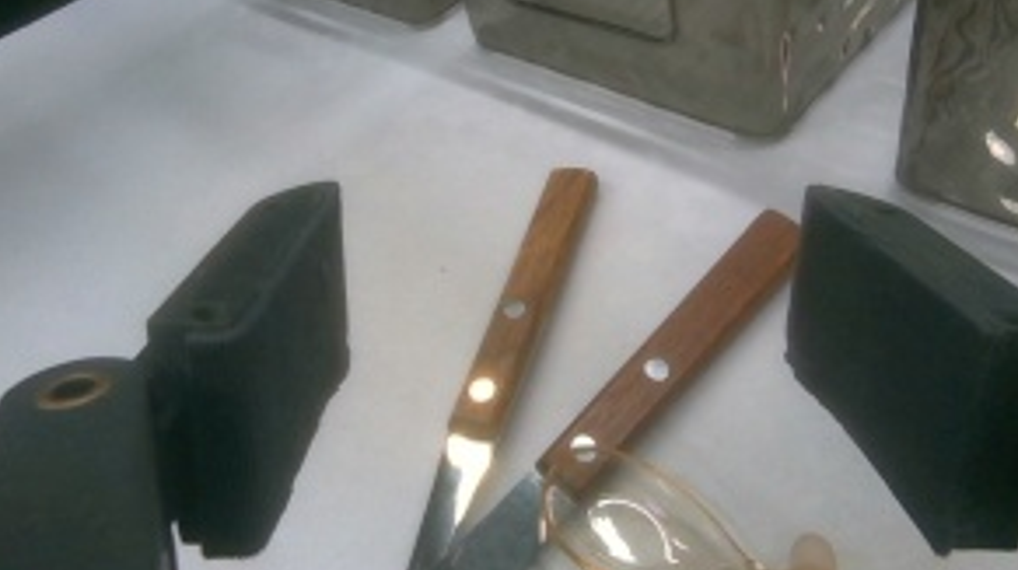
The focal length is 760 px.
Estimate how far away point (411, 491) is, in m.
0.191
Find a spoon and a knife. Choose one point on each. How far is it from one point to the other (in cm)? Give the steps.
Spoon: at (641, 536), depth ~ 16.8 cm
Knife: at (673, 344), depth ~ 19.1 cm
Offset across the image ~ 4.0 cm
Depth offset = 19.1 - 16.8 = 2.3 cm
Total distance = sqrt(offset across the image**2 + depth offset**2) = sqrt(4.0**2 + 2.3**2) = 4.6 cm
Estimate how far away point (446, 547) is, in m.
0.174
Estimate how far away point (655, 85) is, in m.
0.269
